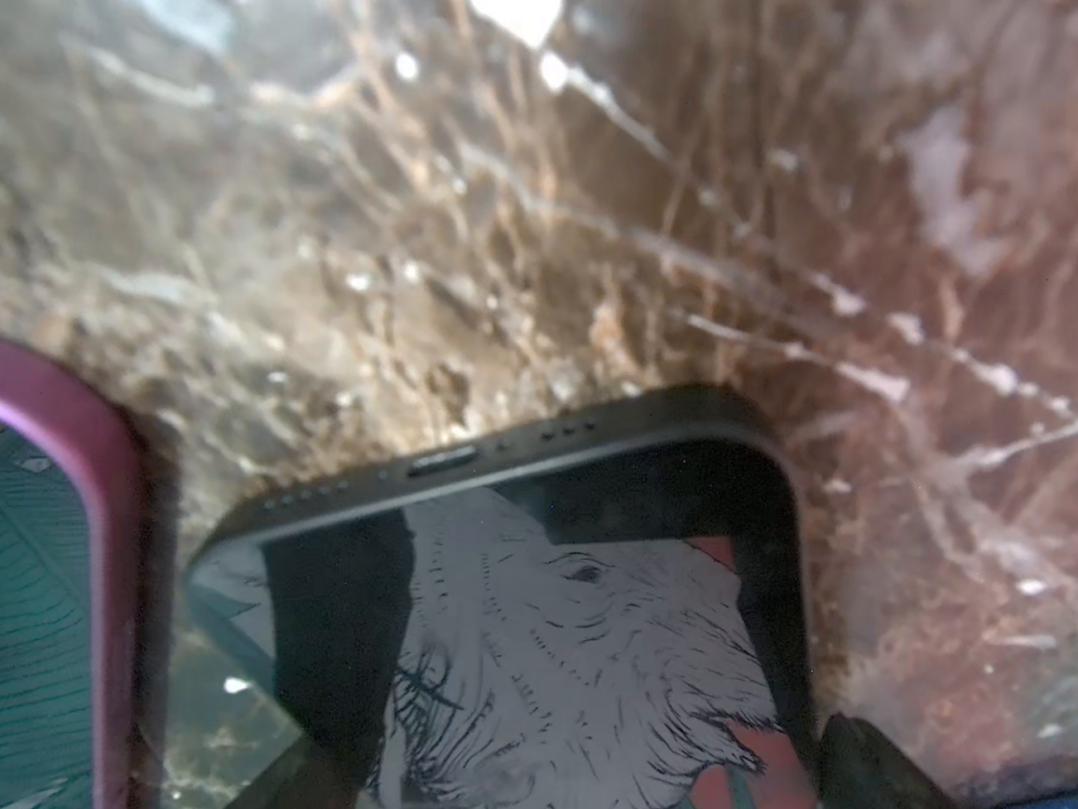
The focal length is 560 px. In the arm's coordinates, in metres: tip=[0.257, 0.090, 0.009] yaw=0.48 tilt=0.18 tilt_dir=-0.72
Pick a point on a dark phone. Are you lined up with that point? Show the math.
Dark phone: at (566, 602)
Spot straight below the gripper: (585, 741)
Error right in the picture ≈ -0.003 m
Error up in the picture ≈ 0.041 m
Picture right, in the arm's axes = (cos(yaw), sin(yaw)) = (cos(0.48), sin(0.48)) = (0.887, 0.462)
Picture up, in the arm's axes = (-sin(yaw), cos(yaw)) = (-0.462, 0.887)
Move = error right × picture right + error up × picture up = -0.003 × (0.887, 0.462) + 0.041 × (-0.462, 0.887) = (-0.022, 0.035) m
Target = tip + move = (0.257, 0.090) + (-0.022, 0.035) = (0.235, 0.125) m
Distance to move = √((-0.022)² + 0.035²) = 0.041 m
Lined up (within 0.02 m)? 0.041 ≥ 0.02, so no
